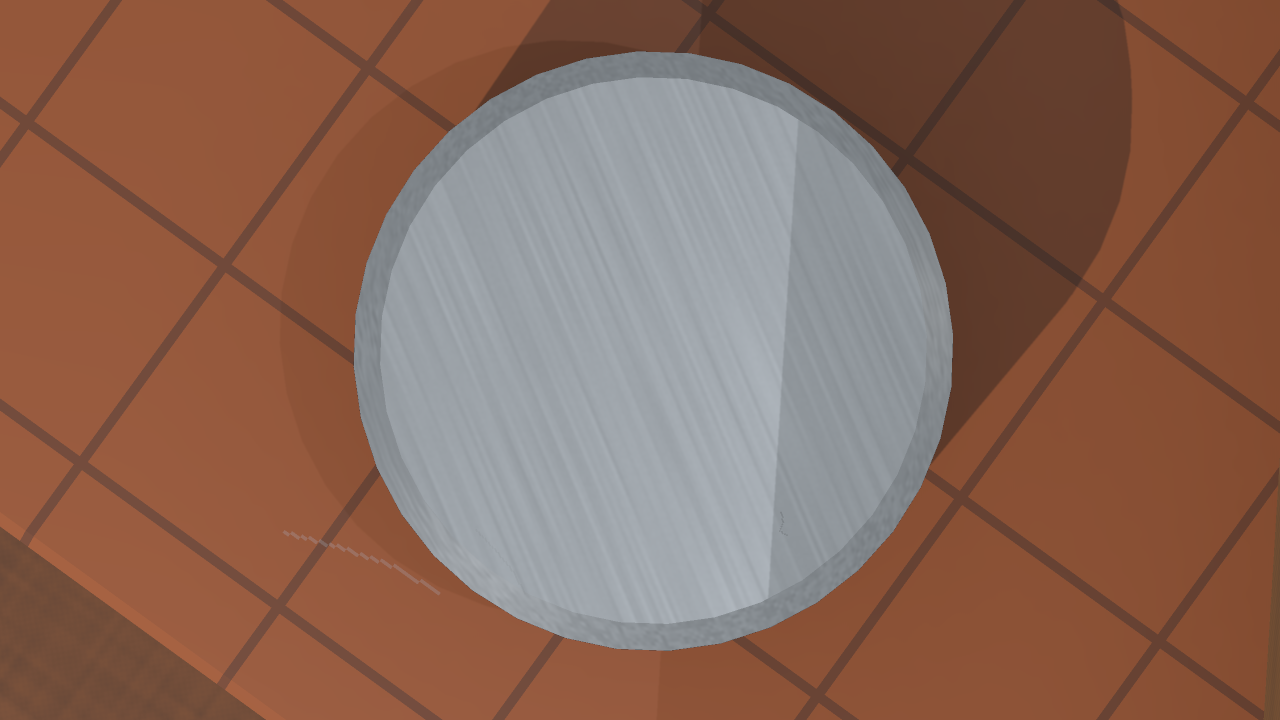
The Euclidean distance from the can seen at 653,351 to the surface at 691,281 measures 11 mm.
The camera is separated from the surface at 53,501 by 575 mm.
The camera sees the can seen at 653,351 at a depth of 540 mm.
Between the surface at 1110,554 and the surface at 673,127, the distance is 96 mm.
